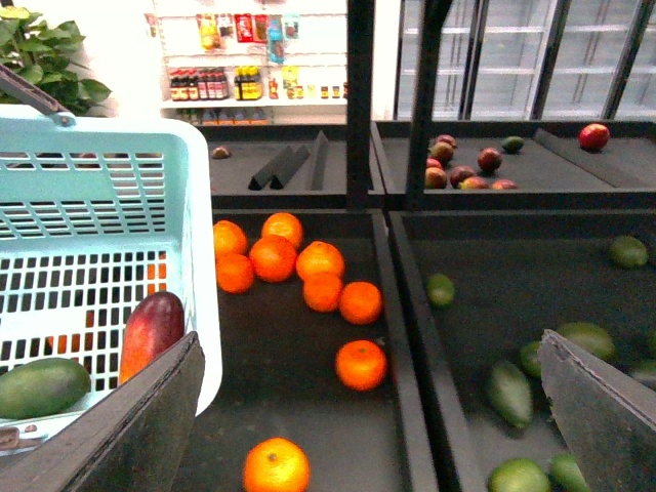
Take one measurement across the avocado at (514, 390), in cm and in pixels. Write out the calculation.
Real size ≈ 6.3 cm
Edges: (496, 409), (526, 379)
Apparent size = sqrt((526 - 496)^2 + (409 - 379)^2) = 42 px
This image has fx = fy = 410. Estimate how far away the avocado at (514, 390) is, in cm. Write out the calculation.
Depth = focal length * real size / apparent size = 410 * 6.3 / 42 = 61.5 cm
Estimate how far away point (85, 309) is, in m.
0.476
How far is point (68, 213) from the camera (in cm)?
44.8
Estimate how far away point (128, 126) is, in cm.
37.3
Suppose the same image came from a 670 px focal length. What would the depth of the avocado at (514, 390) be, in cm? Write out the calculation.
Depth = focal length * real size / apparent size = 670 * 6.3 / 42 = 100.5 cm
